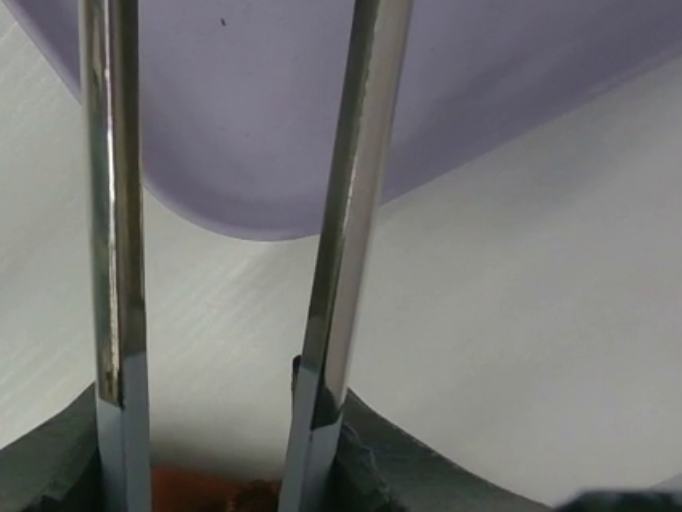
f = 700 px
<question>Does pixel (671, 152) appear deeper in the image than pixel (190, 33)?</question>
<answer>Yes</answer>
<question>At what distance from the camera does pixel (221, 145) appear? Measure in cm. Round it. Don't use digits.</question>
<answer>Sixteen centimetres</answer>
<question>Work out how far pixel (462, 155) is from the camera's viewpoint. Measure in cm. Round it. Don't use digits.</question>
<answer>Sixteen centimetres</answer>
<question>Range to pixel (113, 403)? Measure in cm. Round it. Don't use digits.</question>
<answer>Nine centimetres</answer>
